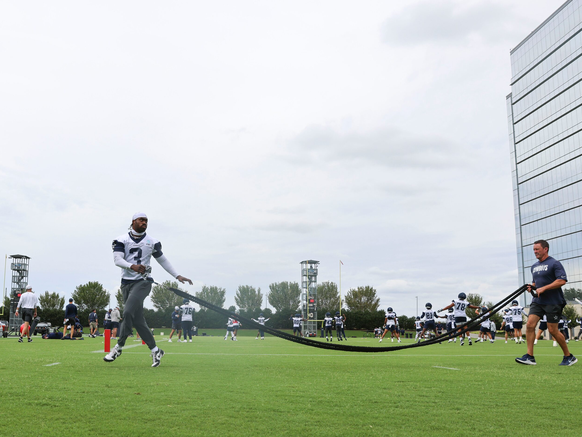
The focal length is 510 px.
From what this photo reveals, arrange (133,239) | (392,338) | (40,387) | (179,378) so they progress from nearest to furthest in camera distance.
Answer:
(40,387) → (179,378) → (133,239) → (392,338)

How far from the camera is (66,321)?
74.2 ft

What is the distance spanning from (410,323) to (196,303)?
66.9 m

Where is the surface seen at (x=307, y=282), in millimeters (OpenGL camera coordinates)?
(1456, -5728, -45666)

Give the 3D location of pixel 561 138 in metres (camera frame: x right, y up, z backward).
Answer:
(40.76, 12.11, -75.97)

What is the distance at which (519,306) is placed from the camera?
82.1 feet

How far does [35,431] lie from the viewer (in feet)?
10.8

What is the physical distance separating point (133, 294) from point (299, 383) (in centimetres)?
313

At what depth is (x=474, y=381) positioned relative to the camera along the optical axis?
19.9ft

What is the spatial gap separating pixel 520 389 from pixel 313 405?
249 cm

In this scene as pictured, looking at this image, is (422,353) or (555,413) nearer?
(555,413)

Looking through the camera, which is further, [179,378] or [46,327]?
[46,327]

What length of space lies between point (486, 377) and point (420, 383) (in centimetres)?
124

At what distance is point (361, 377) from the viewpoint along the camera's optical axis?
652 cm

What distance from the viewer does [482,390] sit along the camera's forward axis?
5297 mm

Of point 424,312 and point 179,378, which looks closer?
point 179,378

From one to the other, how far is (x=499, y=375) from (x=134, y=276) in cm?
536

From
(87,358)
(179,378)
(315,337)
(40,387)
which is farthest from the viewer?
(315,337)

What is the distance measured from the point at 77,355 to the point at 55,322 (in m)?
65.4

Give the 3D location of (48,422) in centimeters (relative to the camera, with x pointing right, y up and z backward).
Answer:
(-166, -140, -354)

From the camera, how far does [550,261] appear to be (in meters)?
8.71

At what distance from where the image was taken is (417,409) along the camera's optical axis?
4202mm

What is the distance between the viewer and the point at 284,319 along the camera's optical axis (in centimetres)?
7273
